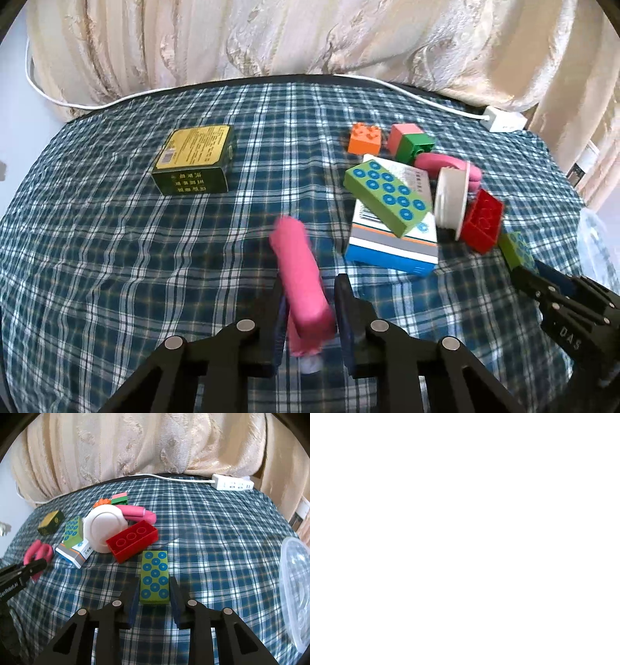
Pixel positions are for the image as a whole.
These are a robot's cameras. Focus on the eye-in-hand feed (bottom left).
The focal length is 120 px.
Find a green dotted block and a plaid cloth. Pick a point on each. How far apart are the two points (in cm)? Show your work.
Green dotted block: pixel (154, 577), depth ~ 11.6 cm
Plaid cloth: pixel (213, 533), depth ~ 17.5 cm
Difference across the image ~ 10.8 cm
Depth difference = 17.5 - 11.6 = 5.9 cm
Distance = sqrt(difference across the image**2 + depth difference**2) = sqrt(10.8**2 + 5.9**2) = 12.3 cm
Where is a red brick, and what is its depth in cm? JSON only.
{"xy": [131, 540], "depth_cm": 14.6}
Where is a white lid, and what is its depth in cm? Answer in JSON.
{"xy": [104, 529], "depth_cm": 14.7}
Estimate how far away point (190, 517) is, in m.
0.203
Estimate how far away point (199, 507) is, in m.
0.223
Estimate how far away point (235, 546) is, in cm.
15.4
